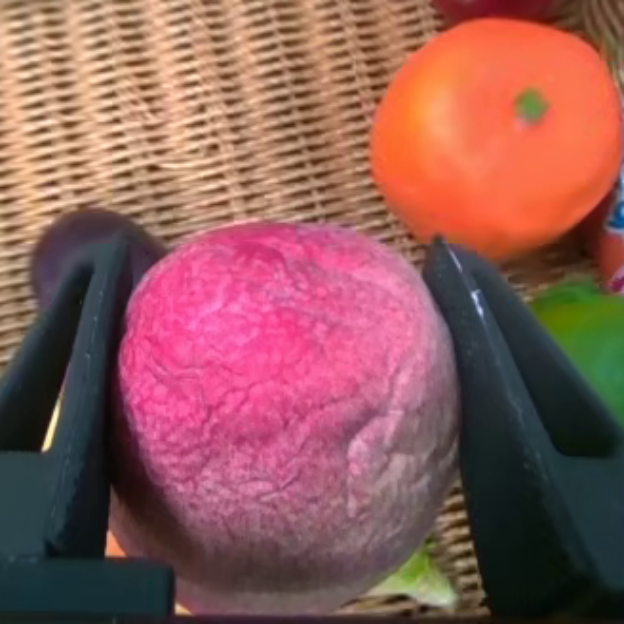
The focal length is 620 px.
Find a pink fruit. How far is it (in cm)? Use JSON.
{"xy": [286, 436], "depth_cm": 9.1}
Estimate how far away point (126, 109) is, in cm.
22.7
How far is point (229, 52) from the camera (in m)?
0.23
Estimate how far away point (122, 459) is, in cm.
10.0
